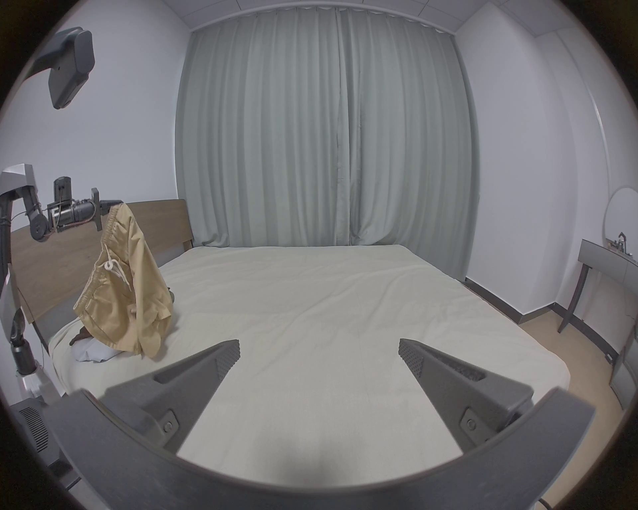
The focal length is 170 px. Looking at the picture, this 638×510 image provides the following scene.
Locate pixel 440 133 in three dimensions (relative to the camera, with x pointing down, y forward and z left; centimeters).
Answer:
(-106.5, 110.4, -107.5)

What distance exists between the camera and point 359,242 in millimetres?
1466

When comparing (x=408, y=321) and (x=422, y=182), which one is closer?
(x=408, y=321)

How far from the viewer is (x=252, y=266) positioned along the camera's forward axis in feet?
3.34

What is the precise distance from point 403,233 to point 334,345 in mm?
1316

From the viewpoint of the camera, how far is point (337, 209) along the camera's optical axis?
138.1 centimetres

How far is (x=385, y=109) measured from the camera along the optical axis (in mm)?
1094

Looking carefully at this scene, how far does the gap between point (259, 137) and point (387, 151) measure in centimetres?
105.9

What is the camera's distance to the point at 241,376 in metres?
0.34

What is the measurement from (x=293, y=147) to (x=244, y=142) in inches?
16.39

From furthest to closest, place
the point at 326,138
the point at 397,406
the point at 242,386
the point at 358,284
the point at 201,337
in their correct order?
the point at 326,138 > the point at 358,284 > the point at 201,337 > the point at 242,386 > the point at 397,406

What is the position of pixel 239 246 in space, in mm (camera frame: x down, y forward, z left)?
(-78, 1526, 737)

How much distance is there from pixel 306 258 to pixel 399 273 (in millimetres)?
604

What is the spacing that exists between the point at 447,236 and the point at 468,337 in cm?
132.2

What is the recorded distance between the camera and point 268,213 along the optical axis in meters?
1.45

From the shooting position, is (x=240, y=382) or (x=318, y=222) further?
(x=318, y=222)

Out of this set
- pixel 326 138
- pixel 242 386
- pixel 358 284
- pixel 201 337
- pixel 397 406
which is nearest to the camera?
pixel 397 406

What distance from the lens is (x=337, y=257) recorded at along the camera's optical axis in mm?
1164

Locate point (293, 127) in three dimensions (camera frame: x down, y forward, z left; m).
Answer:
(-1.021, 1.173, 0.196)

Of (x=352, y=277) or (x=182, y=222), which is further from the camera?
(x=182, y=222)

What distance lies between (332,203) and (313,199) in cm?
16.2

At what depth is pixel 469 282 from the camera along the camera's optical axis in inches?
55.58

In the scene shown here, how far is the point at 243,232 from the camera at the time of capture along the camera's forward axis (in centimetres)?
149.9
